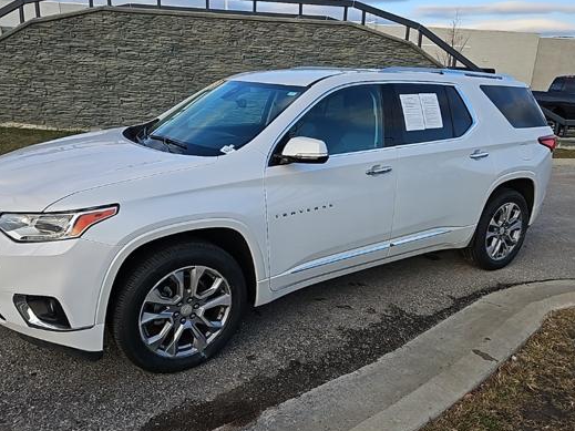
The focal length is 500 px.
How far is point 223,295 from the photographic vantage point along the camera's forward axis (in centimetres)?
307

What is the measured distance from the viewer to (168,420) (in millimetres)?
2629

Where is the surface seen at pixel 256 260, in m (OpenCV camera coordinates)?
(-0.19, 0.28, 3.13)

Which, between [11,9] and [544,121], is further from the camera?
[11,9]

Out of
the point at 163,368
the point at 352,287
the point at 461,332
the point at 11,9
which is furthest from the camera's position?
the point at 11,9

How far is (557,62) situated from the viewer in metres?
40.3

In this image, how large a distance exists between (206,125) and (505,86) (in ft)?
9.55

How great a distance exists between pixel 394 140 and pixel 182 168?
5.50 feet

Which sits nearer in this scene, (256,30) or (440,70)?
(440,70)

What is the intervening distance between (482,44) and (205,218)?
42144mm

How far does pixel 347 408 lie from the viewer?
2.71 metres

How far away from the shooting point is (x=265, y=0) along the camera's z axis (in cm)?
1289

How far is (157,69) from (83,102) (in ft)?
6.69

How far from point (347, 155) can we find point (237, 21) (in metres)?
10.7

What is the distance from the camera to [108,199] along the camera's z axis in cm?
260

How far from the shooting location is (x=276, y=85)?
3.71 m

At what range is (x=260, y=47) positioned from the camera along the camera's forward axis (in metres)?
13.3

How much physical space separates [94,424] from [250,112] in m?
2.16

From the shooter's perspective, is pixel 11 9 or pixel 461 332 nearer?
pixel 461 332

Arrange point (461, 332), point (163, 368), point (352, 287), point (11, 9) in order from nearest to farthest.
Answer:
1. point (163, 368)
2. point (461, 332)
3. point (352, 287)
4. point (11, 9)

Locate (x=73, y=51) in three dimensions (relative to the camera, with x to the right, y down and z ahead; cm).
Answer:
(-525, -403, 1234)

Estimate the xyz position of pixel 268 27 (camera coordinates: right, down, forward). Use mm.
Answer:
(-497, -4972, 13156)

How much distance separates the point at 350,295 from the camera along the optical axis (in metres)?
4.15
